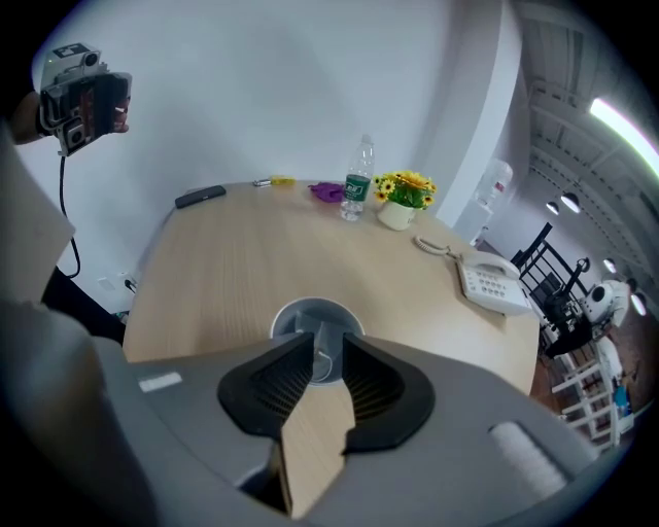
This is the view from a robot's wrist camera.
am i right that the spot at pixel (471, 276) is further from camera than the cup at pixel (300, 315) yes
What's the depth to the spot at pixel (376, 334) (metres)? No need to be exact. Close to 0.21m.
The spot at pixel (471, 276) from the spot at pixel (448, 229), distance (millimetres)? I'd say 338mm.
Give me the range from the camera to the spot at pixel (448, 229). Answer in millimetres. About 560mm from the camera.
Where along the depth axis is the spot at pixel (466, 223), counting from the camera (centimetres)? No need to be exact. The camera is 122cm from the spot at pixel (466, 223).
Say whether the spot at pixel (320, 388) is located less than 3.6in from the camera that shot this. no
